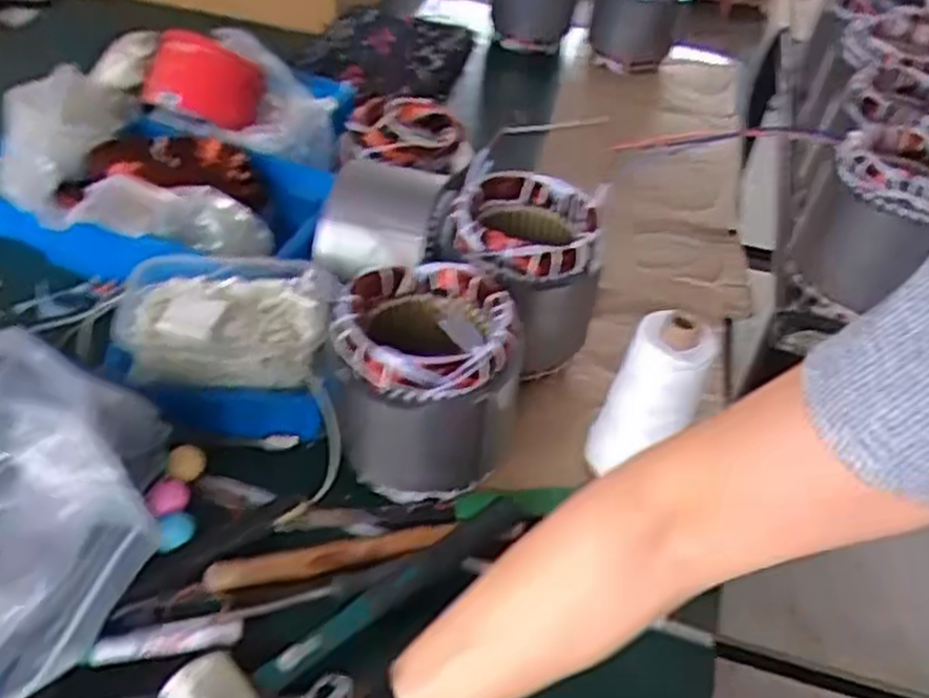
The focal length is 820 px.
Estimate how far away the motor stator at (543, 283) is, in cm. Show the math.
Opposite edges: (525, 171), (525, 379)
Real span ≈ 21.1 cm
Apparent span = 379 - 171 = 208 px
Distance = focal length * real span / apparent span = 820 * 21.1 / 208 = 83.2 cm
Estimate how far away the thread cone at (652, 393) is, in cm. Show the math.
Opposite edges: (679, 311), (602, 475)
Real span ≈ 15.7 cm
Apparent span = sqrt((679 - 602)^2 + (475 - 311)^2) = 181 px
Distance = focal length * real span / apparent span = 820 * 15.7 / 181 = 71.1 cm
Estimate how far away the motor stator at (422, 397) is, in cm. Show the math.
Opposite edges: (422, 263), (422, 501)
Real span ≈ 20.3 cm
Apparent span = 501 - 263 = 238 px
Distance = focal length * real span / apparent span = 820 * 20.3 / 238 = 69.9 cm
